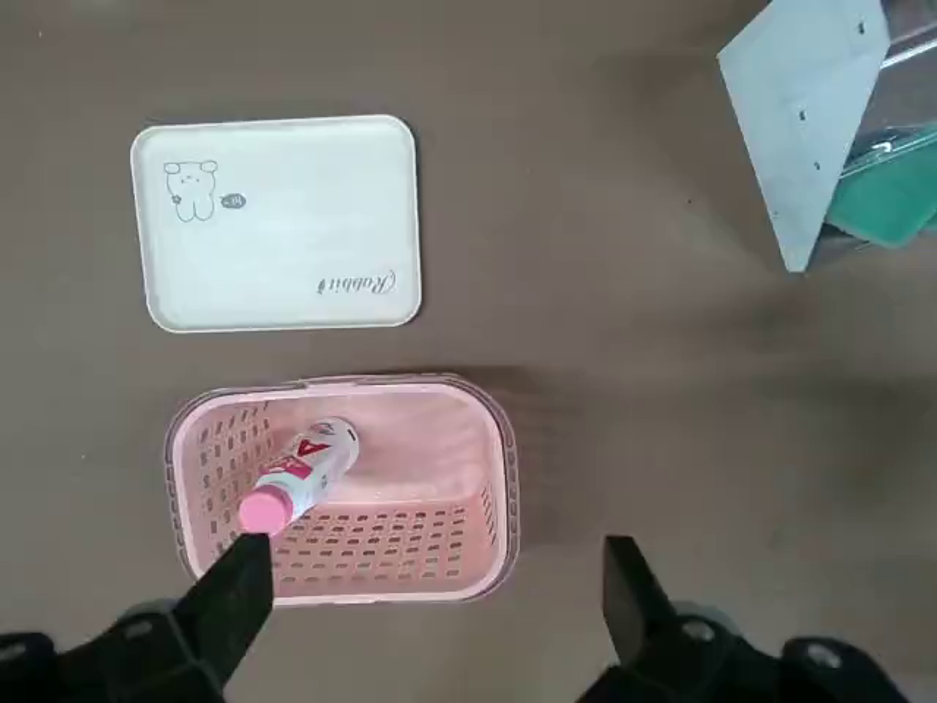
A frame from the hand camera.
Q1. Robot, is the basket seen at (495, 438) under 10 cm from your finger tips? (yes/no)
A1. No.

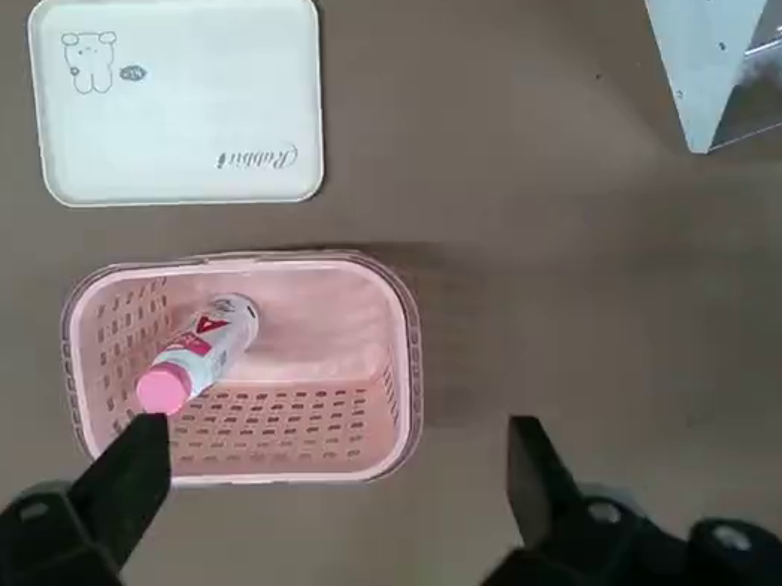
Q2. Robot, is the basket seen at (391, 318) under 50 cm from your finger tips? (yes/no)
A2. Yes.

